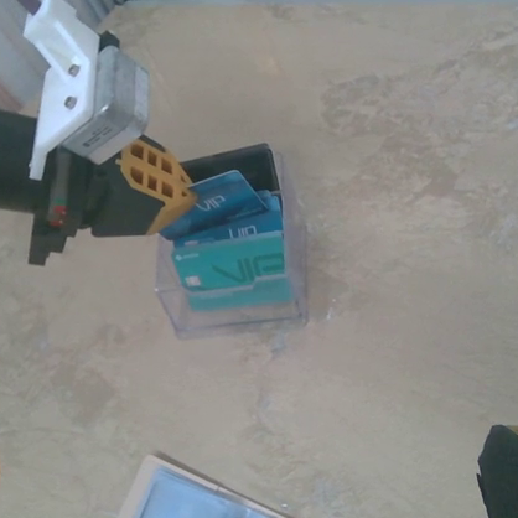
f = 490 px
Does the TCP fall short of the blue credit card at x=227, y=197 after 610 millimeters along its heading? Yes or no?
no
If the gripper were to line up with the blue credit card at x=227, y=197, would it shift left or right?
left
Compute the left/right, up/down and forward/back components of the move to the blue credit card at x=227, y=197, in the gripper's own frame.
left 10 millimeters, down 34 millimeters, forward 258 millimeters
